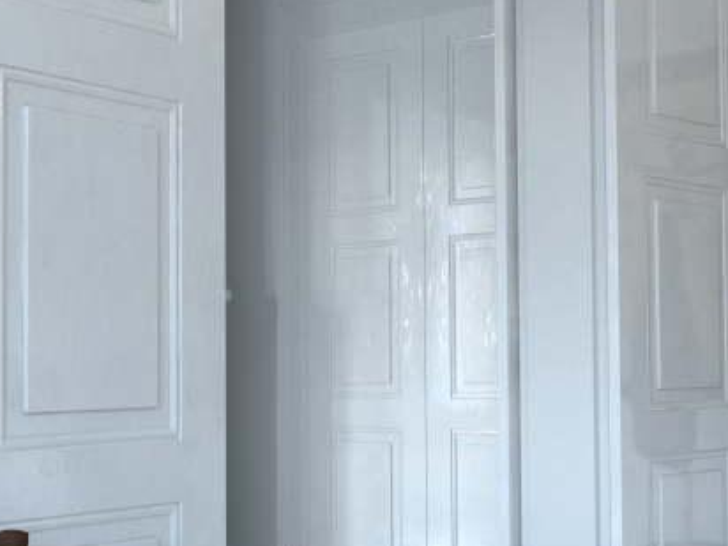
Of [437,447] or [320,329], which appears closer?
[437,447]

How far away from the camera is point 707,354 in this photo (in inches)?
164

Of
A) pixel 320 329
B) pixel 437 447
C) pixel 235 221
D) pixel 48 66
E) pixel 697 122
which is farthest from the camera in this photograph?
pixel 235 221

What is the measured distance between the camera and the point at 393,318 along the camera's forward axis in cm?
603

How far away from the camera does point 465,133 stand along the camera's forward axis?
5797 mm

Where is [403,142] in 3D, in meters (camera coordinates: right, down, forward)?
(0.15, -0.50, 6.01)

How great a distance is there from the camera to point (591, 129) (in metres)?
3.97

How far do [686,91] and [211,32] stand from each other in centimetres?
165

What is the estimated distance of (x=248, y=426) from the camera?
6640 mm

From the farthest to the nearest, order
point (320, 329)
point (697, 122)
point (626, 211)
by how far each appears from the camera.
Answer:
1. point (320, 329)
2. point (697, 122)
3. point (626, 211)

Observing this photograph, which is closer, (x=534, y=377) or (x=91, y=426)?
(x=91, y=426)

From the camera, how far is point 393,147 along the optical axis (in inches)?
239

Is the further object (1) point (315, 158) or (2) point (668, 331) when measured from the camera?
(1) point (315, 158)

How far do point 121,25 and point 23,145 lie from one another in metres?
0.31

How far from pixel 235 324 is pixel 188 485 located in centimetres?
386

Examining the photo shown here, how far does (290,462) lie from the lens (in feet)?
20.9

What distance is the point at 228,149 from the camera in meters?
6.79

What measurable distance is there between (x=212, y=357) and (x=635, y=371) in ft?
4.51

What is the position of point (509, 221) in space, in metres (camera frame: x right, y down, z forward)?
(0.39, -0.14, 4.14)

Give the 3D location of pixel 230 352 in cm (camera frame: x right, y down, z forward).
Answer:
(-56, 34, 673)

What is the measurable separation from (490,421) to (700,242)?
1.68 m

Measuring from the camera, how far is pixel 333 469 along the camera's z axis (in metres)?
6.21

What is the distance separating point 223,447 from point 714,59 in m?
2.02
